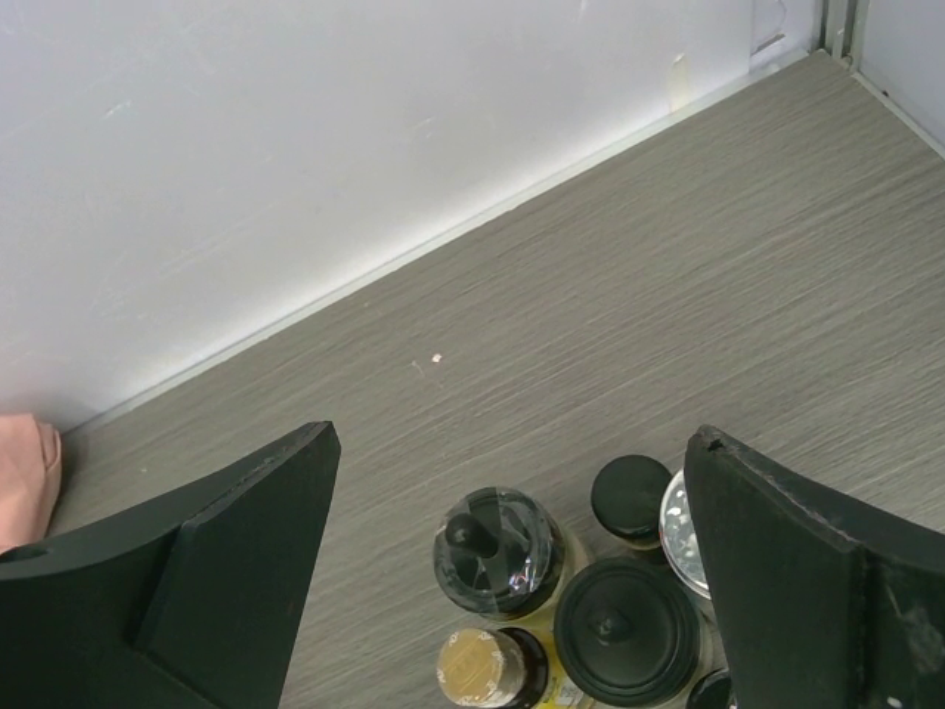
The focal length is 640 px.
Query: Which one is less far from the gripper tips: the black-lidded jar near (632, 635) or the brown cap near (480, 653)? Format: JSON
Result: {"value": "brown cap"}
